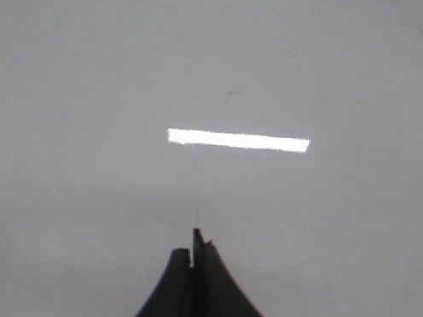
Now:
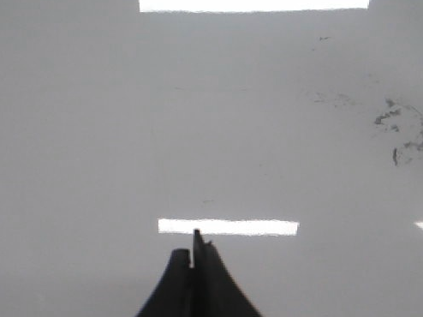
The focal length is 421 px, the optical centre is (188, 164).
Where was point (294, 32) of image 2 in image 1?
out of view
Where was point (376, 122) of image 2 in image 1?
out of view
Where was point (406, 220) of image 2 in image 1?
out of view
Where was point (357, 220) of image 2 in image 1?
[393, 122]
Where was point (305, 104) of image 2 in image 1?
out of view
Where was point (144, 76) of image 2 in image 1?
out of view
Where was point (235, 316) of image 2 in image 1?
on the gripper
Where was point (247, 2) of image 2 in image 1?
out of view
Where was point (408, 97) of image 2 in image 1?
out of view
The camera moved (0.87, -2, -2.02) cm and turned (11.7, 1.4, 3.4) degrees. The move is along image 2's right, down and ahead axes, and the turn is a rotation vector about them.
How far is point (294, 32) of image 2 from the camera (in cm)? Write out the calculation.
In image 1: out of view, so can't triangulate
Estimated depth ≈ 37.5 cm
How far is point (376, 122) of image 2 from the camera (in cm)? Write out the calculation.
In image 1: out of view, so can't triangulate
Estimated depth ≈ 35.7 cm
